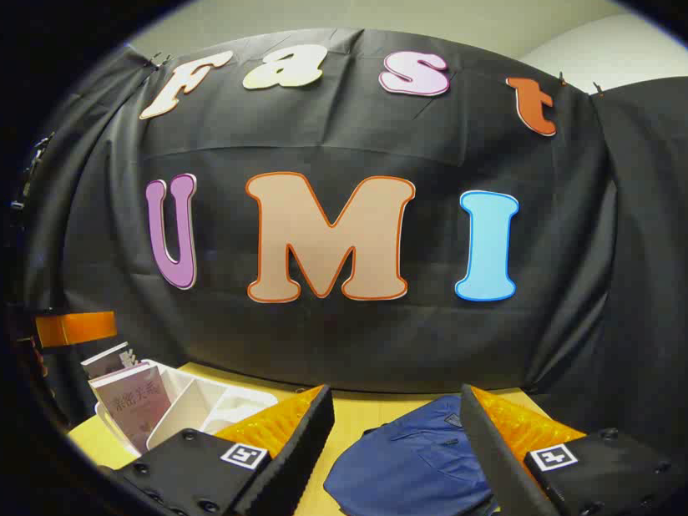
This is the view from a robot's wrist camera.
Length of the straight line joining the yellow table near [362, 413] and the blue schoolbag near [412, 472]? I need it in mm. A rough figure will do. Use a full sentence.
A straight line from the yellow table near [362, 413] to the blue schoolbag near [412, 472] would be 287 mm long.
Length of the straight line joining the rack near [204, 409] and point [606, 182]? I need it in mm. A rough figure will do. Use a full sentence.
A straight line from the rack near [204, 409] to point [606, 182] would be 1207 mm long.
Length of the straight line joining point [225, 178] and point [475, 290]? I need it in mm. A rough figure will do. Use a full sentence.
A straight line from point [225, 178] to point [475, 290] would be 677 mm long.
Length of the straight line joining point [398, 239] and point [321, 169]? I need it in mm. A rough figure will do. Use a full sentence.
A straight line from point [398, 239] to point [321, 169] would be 249 mm long.
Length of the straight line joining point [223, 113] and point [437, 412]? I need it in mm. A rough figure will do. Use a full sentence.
A straight line from point [223, 113] to point [437, 412] would be 954 mm long.
